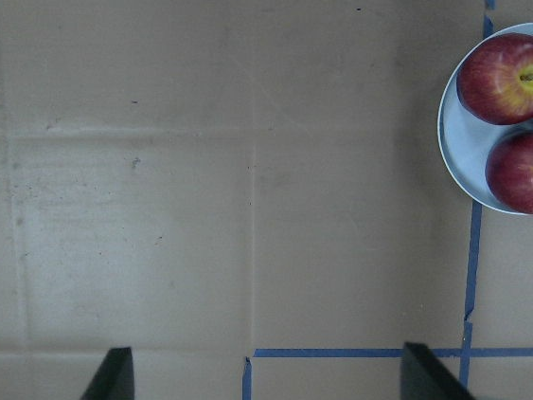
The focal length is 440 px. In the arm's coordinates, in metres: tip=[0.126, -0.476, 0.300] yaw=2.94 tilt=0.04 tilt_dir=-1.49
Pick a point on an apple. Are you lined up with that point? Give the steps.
Apple: at (496, 73)
Going straight down, the gripper lands at: (249, 233)
Gap right in the image: about 0.206 m
Gap up in the image: about 0.143 m
Image right, in the arm's axes = (cos(yaw), sin(yaw)) = (cos(2.94), sin(2.94)) = (-0.980, 0.200)
Image up, in the arm's axes = (-sin(yaw), cos(yaw)) = (-0.200, -0.980)
Move = gap right * image right + gap up * image up = 0.206 * (-0.980, 0.200) + 0.143 * (-0.200, -0.980) = (-0.230, -0.099) m
Target = tip + move = (0.126, -0.476) + (-0.230, -0.099) = (-0.104, -0.575) m
Distance to move = sqrt((-0.230)^2 + (-0.099)^2) = 0.250 m
Lined up (within 0.02 m)? 0.250 >= 0.02, so no
